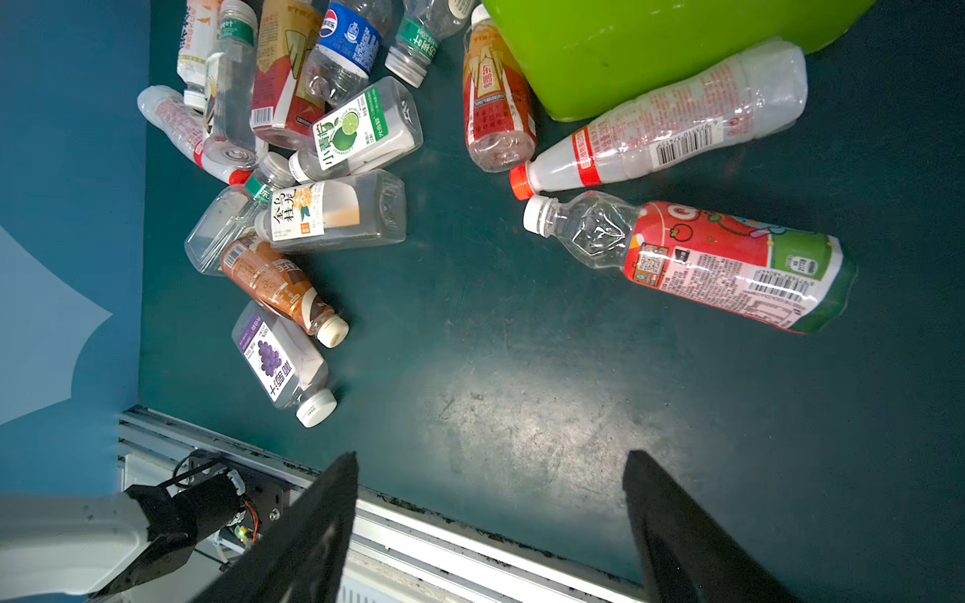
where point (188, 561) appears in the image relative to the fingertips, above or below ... below
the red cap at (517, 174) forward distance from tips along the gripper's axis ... 24.8cm
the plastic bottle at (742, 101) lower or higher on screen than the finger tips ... higher
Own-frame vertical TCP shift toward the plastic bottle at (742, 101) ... up
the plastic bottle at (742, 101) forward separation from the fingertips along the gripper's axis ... 17.6cm
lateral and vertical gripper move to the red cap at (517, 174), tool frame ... right by 3.3cm / up by 3.0cm
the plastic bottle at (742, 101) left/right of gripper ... right
